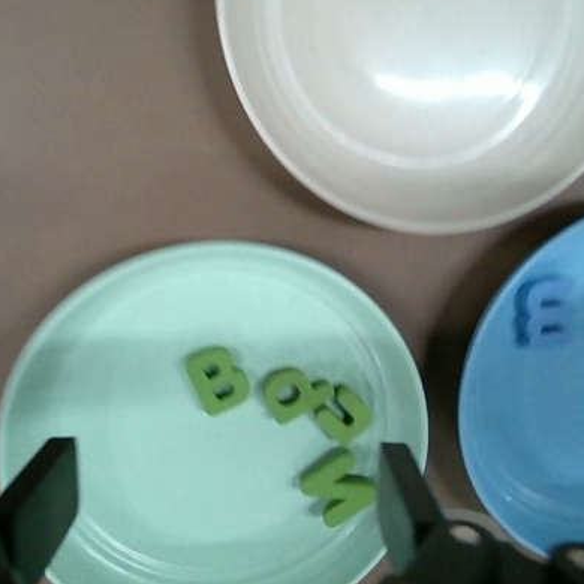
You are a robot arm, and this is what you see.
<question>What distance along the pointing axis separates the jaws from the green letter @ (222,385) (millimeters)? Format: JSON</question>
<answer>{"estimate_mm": 114}</answer>
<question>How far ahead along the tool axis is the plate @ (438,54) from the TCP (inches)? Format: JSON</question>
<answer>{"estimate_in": 4.4}</answer>
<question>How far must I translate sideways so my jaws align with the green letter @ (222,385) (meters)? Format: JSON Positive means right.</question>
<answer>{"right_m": -0.010}</answer>
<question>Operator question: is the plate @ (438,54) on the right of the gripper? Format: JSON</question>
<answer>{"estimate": true}</answer>
